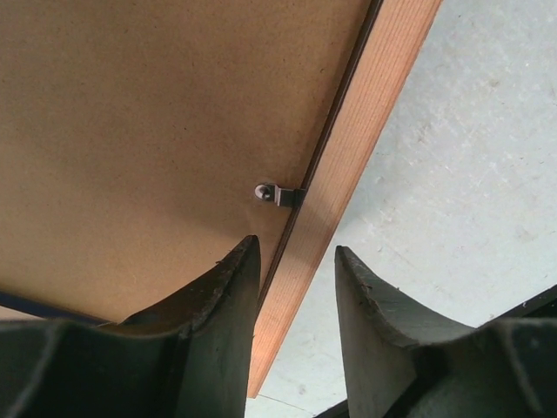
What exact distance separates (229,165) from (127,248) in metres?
0.065

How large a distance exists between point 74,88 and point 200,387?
0.118 meters

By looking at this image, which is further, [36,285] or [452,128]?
[36,285]

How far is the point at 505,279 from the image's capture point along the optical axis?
162 millimetres

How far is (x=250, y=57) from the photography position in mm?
121

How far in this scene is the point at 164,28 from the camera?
12.1 cm

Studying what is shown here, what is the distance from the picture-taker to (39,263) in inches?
7.13

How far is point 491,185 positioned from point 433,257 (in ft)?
0.129

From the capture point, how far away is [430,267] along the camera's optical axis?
16.4 cm

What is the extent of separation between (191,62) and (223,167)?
3.8cm

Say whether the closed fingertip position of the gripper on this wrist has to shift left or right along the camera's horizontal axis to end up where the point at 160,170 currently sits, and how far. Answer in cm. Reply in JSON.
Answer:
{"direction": "left", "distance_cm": 5.2}

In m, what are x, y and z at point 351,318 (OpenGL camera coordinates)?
(0.018, -0.027, -0.093)

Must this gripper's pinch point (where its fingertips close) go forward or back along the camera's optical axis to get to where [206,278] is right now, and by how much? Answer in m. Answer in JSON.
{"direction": "back", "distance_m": 0.040}

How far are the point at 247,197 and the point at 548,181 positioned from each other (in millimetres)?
116

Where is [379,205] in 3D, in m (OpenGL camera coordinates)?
(0.042, 0.002, -0.152)

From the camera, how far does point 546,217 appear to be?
0.145m

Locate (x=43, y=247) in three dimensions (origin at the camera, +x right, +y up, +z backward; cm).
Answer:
(-10.7, -1.8, -17.5)

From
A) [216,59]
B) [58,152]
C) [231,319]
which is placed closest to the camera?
[231,319]

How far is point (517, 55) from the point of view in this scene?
0.117m

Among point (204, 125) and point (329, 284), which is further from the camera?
point (329, 284)

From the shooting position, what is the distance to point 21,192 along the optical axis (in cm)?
16.1

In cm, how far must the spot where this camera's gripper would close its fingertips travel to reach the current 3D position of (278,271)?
1.1

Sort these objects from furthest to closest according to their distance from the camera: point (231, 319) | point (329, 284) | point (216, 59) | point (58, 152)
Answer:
point (329, 284) > point (58, 152) > point (216, 59) > point (231, 319)

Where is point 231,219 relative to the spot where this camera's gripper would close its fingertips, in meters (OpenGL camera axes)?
(-0.025, 0.014, -0.005)

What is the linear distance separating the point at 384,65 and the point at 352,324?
76mm

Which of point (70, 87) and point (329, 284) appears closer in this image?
point (70, 87)

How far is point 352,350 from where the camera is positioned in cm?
9.5
